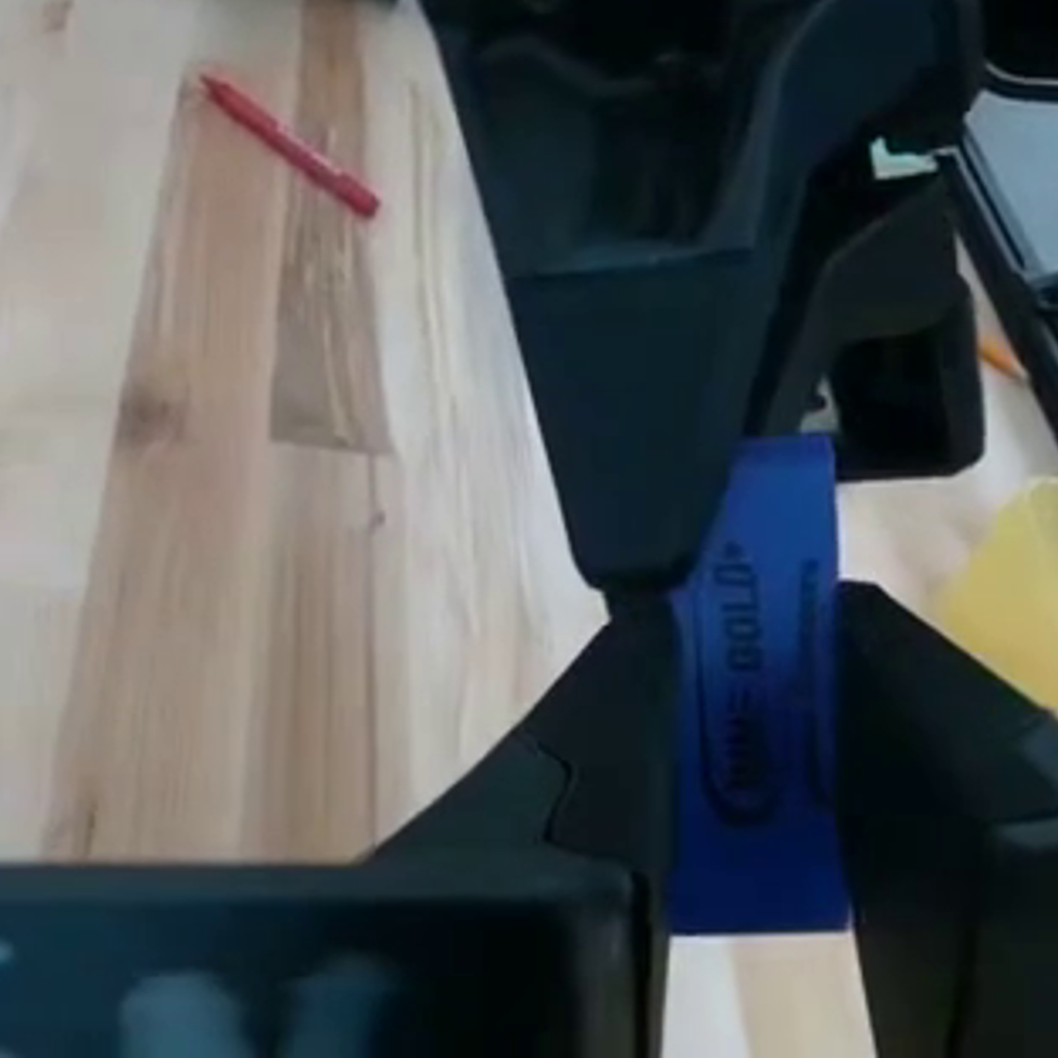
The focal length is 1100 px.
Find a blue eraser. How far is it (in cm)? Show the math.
Location: (768, 681)
Edges: (758, 441), (758, 934)
Apparent size = 934 - 441 = 493 px
True size ~ 4.7 cm
Depth = focal length * true size / apparent size = 1100 * 4.7 / 493 = 10.5 cm
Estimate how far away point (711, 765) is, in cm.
10.2
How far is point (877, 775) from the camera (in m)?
0.076
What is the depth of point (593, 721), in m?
0.073
